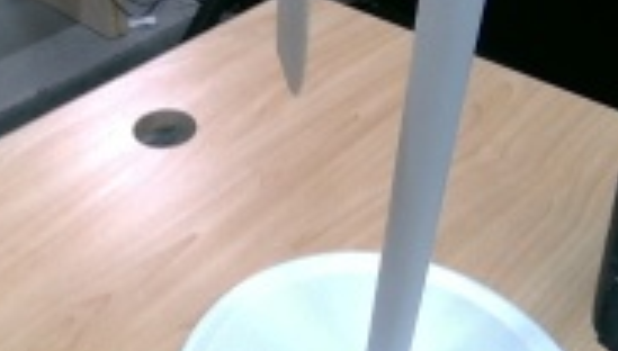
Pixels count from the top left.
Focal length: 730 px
**How far is the pole located at <440, 59> from me, looking through this camera? Tell me briefly.**
Somewhere near 9.2in.

**Is the separation between the point at <315, 231> and the camera under 10in?**
No

**The point at <484, 82> is how far from the camera? Tell me briefly.**
Depth: 24.9in.

**Depth to the point at <38, 322>, please. Answer in a sentence.**
The camera is 16.0in from the point at <38, 322>.

**Tell me the distance from the viewpoint to the point at <187, 55>. Answer in a sentence.**
The depth is 25.3in.

